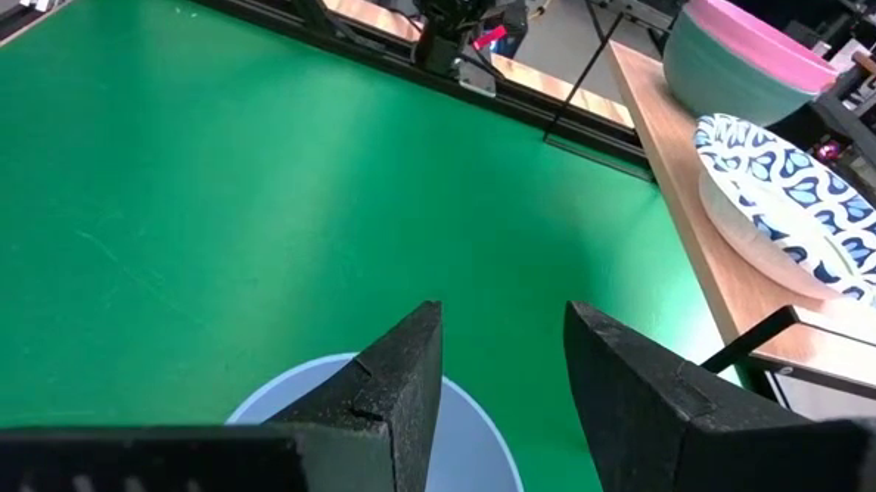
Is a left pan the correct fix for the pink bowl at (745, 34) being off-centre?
No

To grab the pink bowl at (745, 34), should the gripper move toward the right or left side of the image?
Right

